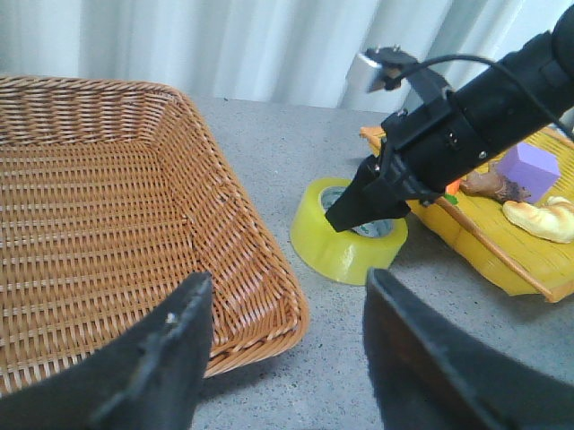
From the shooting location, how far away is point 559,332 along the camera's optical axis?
1.475 ft

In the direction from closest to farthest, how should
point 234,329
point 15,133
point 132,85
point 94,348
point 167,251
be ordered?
point 94,348 < point 234,329 < point 167,251 < point 15,133 < point 132,85

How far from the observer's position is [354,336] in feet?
1.220

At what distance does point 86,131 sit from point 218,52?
0.258 metres

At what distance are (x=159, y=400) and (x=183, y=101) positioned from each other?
416 mm

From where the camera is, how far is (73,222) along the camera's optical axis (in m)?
0.360

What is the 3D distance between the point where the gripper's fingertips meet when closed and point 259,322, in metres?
0.197

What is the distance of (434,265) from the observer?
1.551ft

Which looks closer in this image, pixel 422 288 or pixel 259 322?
pixel 259 322

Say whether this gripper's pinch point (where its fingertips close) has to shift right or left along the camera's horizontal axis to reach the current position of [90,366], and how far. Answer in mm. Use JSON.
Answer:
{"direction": "left", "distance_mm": 29}

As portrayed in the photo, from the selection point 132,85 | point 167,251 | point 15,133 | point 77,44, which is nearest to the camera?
point 167,251

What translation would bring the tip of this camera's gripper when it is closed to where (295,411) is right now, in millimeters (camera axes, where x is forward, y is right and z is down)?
(188, 6, 114)

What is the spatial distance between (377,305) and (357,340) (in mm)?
287

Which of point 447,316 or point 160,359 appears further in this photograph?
point 447,316

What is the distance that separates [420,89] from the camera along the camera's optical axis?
0.314m

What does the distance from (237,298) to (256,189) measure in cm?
18.0

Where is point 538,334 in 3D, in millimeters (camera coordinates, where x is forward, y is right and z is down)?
(438, 246, 135)

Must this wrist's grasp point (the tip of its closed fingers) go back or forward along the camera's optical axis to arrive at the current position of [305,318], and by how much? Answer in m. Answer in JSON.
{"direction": "forward", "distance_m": 0.170}

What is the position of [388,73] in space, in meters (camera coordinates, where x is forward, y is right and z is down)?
(0.320, 0.073, -0.089)

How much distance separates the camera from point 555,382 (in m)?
0.062

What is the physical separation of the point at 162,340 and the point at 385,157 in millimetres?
279

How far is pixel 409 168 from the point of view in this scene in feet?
1.081

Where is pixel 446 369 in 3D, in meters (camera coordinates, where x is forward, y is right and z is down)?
(0.066, 0.024, 0.026)

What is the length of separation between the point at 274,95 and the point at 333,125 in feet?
0.360

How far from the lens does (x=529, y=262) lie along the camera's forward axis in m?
0.520

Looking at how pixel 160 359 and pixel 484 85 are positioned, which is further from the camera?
pixel 484 85

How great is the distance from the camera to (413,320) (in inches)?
3.30
